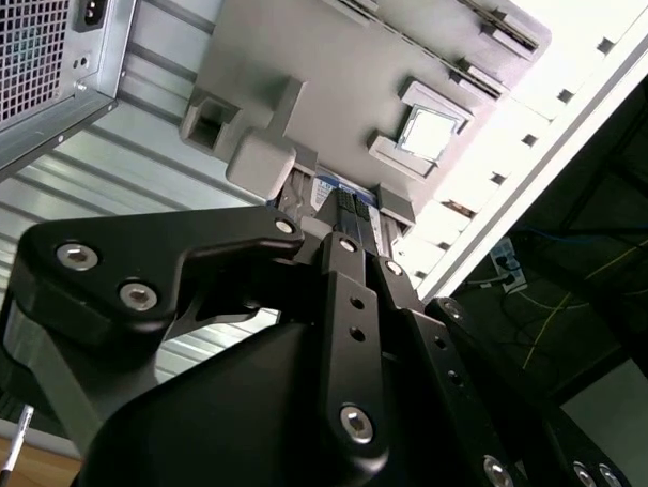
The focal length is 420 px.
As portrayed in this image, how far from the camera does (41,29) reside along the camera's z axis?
229 mm

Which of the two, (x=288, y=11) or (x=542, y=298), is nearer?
(x=288, y=11)

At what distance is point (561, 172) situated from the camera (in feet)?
3.872

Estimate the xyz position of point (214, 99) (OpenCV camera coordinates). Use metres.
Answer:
(-0.085, -0.112, 0.328)

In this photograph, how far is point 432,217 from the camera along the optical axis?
0.393 m

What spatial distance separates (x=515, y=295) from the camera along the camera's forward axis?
1.454 m

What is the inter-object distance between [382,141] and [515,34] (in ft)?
0.374

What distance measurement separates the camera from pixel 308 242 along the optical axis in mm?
126

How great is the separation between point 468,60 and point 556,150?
0.112 m

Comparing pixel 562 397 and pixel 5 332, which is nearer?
pixel 5 332

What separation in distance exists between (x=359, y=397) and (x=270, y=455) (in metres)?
0.017

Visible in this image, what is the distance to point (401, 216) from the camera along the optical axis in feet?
1.122

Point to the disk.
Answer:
(330,196)

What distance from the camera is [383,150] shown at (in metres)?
0.341

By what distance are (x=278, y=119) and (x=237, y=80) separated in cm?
10.7

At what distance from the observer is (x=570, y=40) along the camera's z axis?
307 millimetres

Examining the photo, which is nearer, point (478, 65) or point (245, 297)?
point (245, 297)

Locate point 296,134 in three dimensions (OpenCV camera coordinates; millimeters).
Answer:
(-22, -89, 346)
